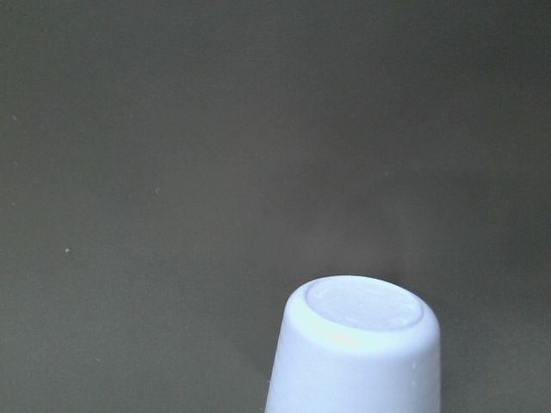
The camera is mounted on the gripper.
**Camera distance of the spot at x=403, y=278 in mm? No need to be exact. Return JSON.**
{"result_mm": 173}

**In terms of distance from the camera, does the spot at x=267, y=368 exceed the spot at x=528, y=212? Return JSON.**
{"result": true}

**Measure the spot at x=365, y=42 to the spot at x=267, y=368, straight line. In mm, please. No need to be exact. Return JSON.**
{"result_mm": 156}

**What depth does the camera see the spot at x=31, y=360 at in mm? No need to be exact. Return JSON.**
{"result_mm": 228}

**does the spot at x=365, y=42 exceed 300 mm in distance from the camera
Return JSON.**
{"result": false}

